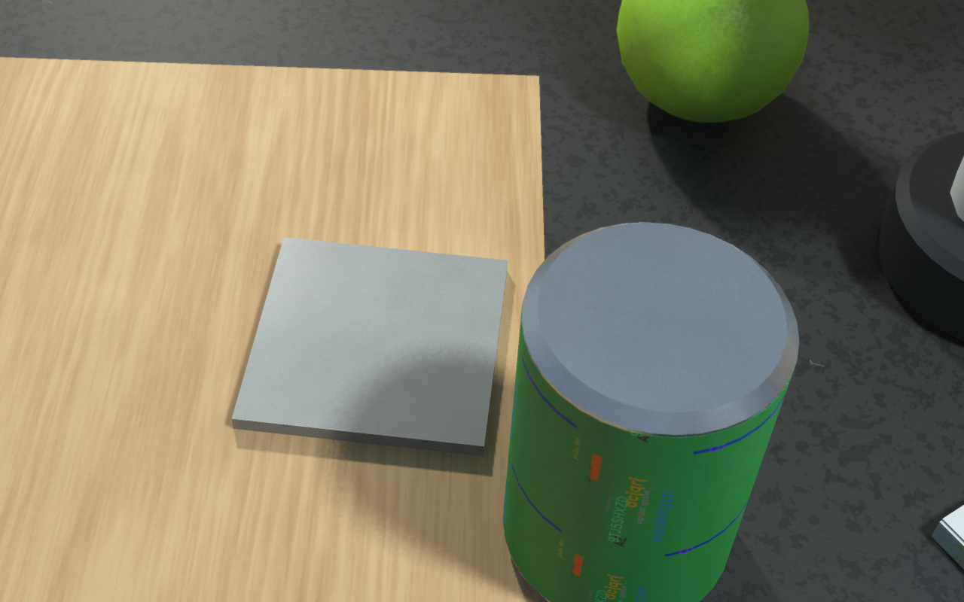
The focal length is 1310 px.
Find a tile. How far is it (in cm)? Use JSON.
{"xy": [376, 347], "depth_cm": 46.9}
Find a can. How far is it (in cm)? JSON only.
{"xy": [641, 411], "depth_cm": 32.6}
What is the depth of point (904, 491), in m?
0.444
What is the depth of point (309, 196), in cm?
52.6
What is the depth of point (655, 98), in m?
0.543
